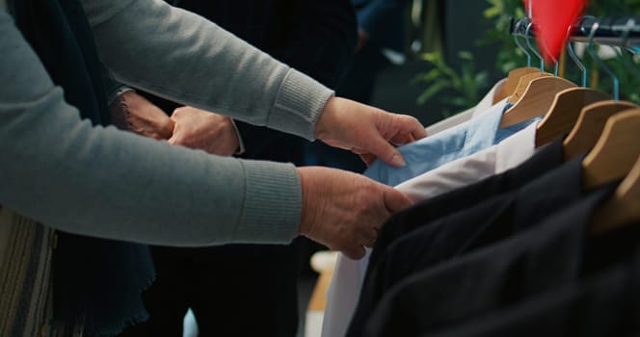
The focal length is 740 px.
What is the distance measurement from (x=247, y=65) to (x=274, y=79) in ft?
0.15

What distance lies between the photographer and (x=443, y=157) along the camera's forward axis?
1.05 m

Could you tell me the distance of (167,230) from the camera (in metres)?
0.80

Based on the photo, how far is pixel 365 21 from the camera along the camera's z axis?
2895 millimetres

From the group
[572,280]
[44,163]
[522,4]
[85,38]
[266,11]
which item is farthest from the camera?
[522,4]

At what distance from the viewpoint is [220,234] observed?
815 millimetres

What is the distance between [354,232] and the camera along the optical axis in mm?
879

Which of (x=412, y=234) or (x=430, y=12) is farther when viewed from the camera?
(x=430, y=12)

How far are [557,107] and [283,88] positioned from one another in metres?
0.39

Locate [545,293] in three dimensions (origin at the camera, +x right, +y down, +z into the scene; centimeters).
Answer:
(17, 10, 58)

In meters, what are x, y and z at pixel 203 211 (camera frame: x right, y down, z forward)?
(-0.12, 0.05, 0.80)

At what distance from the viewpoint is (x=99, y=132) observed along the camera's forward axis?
2.54 ft

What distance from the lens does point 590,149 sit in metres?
0.83

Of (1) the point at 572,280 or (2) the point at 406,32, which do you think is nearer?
(1) the point at 572,280

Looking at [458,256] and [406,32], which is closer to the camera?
[458,256]

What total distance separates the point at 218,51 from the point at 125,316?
0.42 m

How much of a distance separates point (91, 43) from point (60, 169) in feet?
1.16

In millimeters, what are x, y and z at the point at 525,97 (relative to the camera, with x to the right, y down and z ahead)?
(287, -99, 1039)

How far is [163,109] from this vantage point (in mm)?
1477

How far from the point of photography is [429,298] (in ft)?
2.16

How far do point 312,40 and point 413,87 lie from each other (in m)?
2.70

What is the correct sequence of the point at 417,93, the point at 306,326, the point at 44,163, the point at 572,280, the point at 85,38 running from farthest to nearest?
1. the point at 417,93
2. the point at 306,326
3. the point at 85,38
4. the point at 44,163
5. the point at 572,280

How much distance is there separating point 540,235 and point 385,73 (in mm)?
3655
